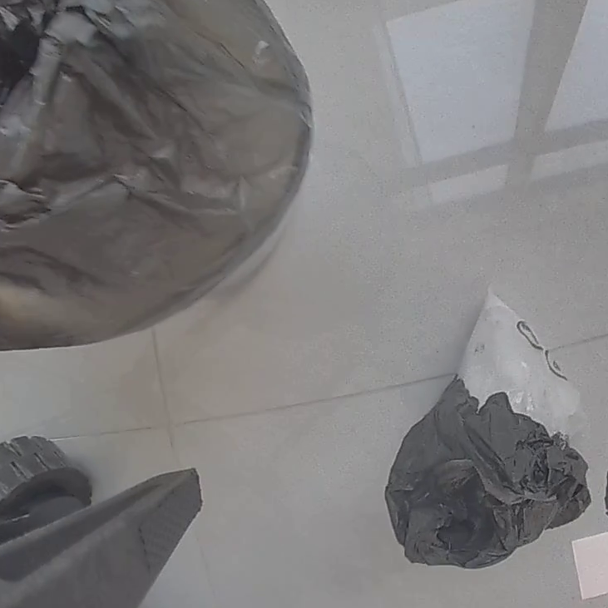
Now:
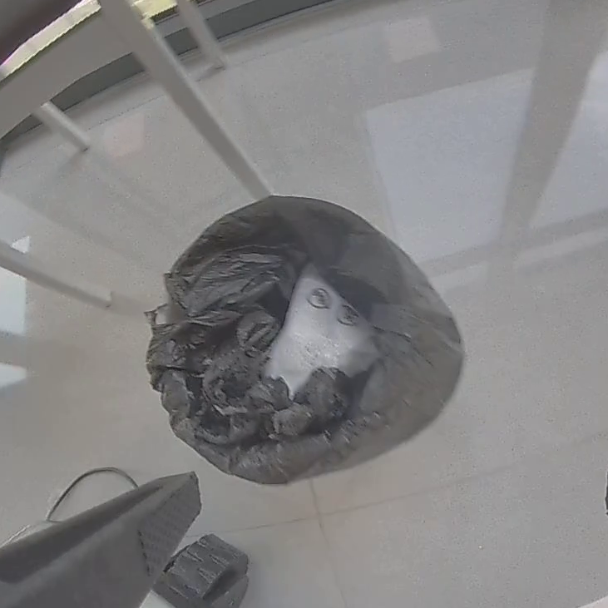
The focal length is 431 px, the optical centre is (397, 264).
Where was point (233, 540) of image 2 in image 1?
[68, 446]
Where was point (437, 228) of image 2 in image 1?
[358, 13]
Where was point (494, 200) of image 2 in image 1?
out of view
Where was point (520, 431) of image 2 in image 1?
[463, 315]
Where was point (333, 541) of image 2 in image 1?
[183, 461]
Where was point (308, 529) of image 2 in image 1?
[155, 441]
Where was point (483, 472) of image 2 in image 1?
[398, 379]
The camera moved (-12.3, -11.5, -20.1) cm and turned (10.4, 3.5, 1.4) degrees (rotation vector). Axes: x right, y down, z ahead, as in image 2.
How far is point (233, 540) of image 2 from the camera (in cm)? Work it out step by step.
In image 1: (68, 446)
Lens distortion: too large to triangulate
Depth by eye ~ 50.2 cm
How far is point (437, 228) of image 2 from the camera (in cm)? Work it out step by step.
In image 1: (358, 13)
Lens distortion: too large to triangulate
Depth by eye ~ 61.2 cm
